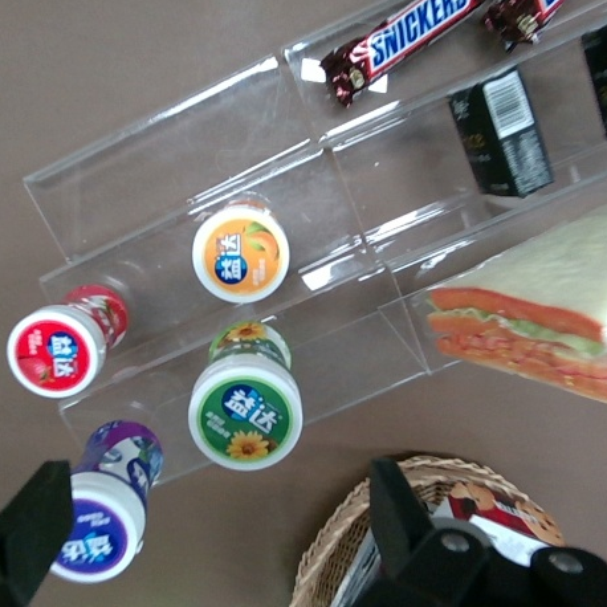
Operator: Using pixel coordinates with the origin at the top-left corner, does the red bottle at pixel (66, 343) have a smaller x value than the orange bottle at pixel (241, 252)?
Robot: yes
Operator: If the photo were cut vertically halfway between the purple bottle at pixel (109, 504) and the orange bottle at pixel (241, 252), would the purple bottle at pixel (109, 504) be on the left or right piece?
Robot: left
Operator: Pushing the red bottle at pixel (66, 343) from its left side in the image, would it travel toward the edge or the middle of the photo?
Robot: the middle
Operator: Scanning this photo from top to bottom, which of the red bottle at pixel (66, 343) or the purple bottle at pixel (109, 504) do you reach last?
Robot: the purple bottle
